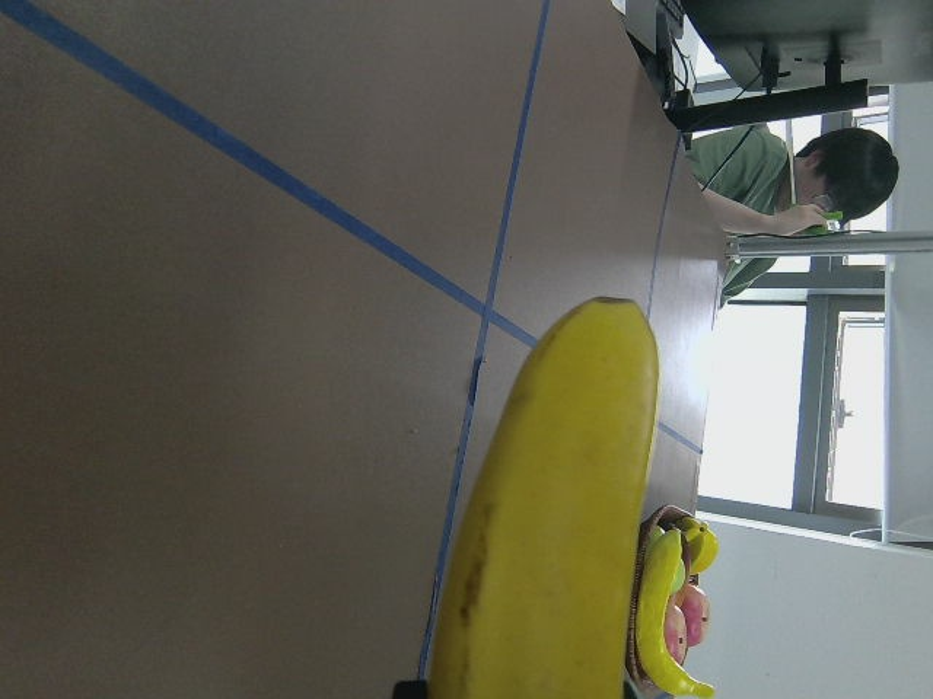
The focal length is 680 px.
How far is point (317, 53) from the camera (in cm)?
37.4
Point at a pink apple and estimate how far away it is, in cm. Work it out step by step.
Location: (694, 603)
Edge pixels: (690, 585), (702, 642)
Size in the image = √((702 − 690)² + (642 − 585)²) = 58 px
Physical size ≈ 8.2 cm
Depth = focal length × physical size ÷ size in the image = 680 × 8.2 ÷ 58 = 96.1 cm
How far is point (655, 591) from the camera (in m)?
0.772
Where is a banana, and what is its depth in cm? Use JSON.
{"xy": [662, 557], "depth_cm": 77.9}
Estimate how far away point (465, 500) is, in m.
0.534
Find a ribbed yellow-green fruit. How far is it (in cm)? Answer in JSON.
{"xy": [532, 619], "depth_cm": 13.5}
